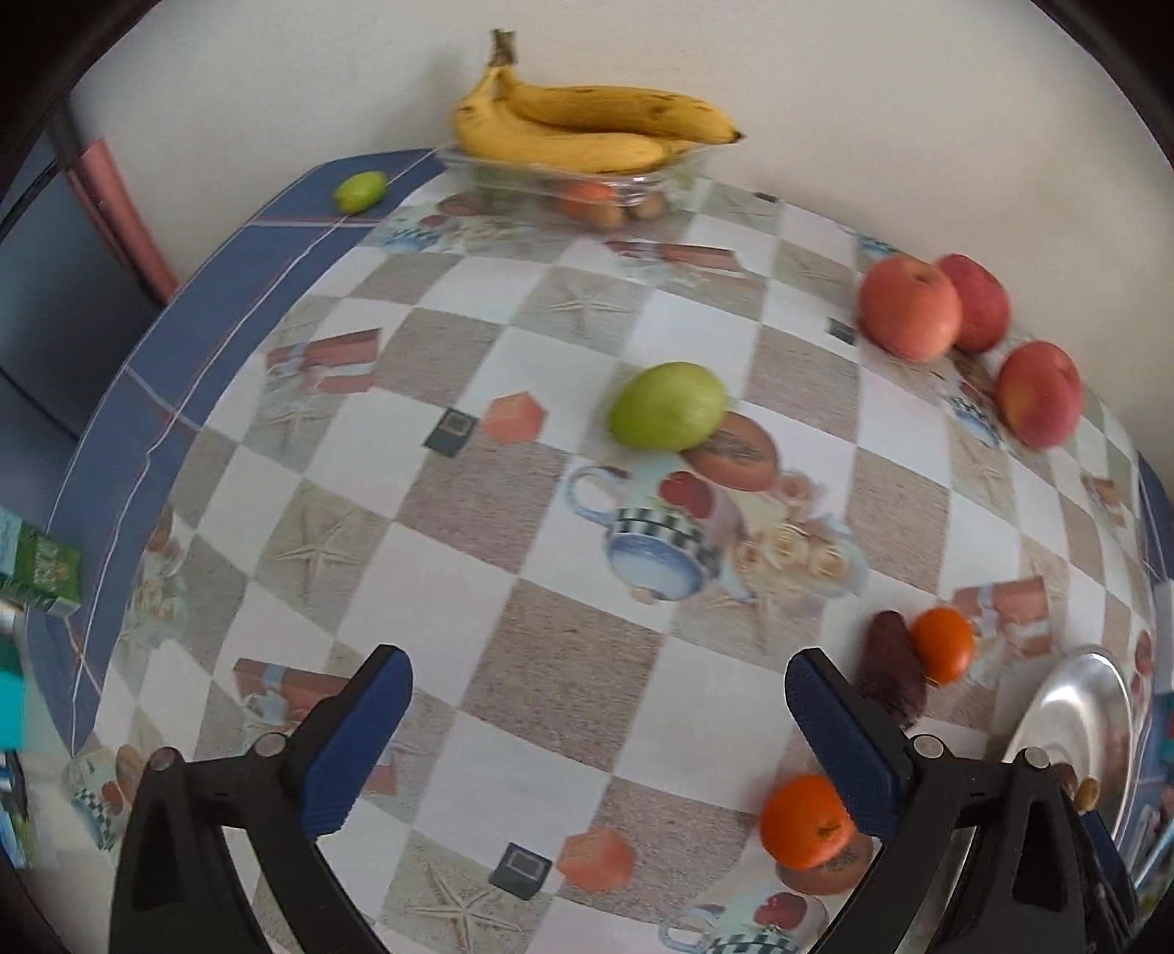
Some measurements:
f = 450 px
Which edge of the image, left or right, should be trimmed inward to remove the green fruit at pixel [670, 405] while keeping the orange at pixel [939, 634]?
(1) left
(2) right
1

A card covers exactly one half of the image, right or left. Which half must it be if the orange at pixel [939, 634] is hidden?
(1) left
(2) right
2

